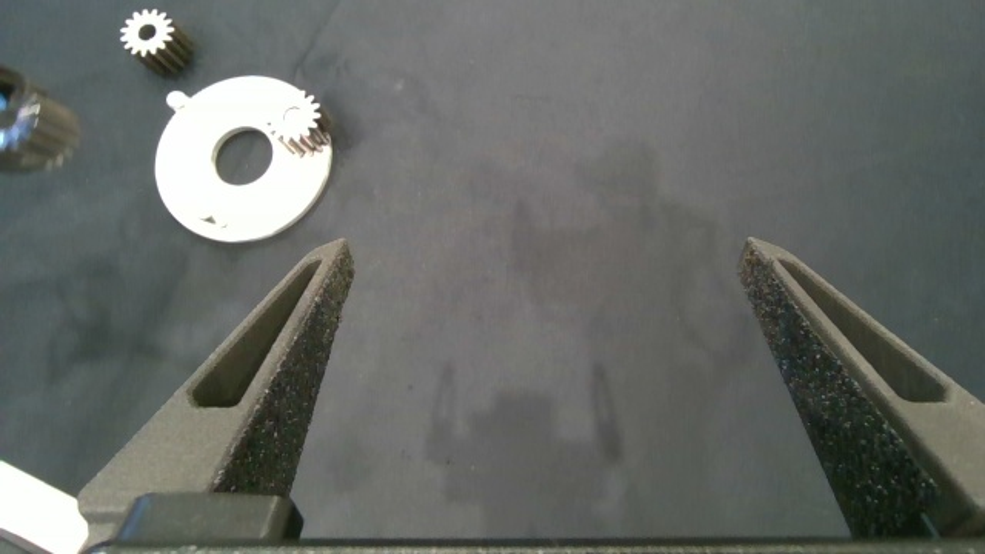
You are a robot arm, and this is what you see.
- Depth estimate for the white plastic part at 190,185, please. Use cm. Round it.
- 39 cm
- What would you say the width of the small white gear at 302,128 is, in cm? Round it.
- 4 cm
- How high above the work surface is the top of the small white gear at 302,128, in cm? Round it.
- 2 cm
